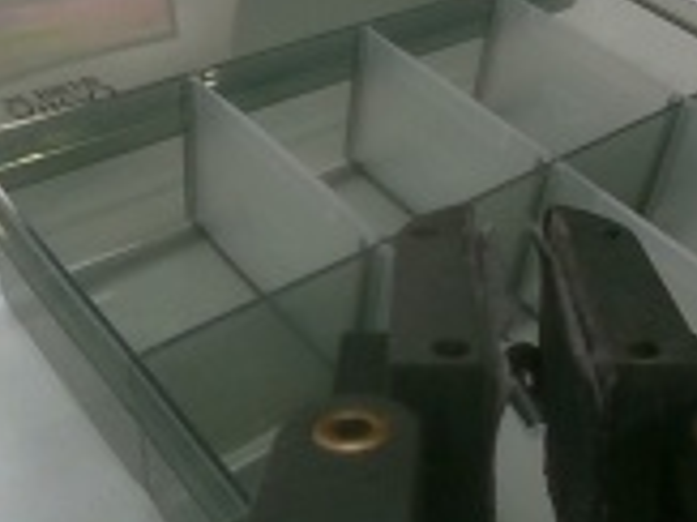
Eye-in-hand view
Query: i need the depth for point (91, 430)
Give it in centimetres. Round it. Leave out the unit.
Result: 18
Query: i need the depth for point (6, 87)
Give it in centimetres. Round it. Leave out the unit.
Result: 26
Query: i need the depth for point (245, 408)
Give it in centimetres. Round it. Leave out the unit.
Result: 17
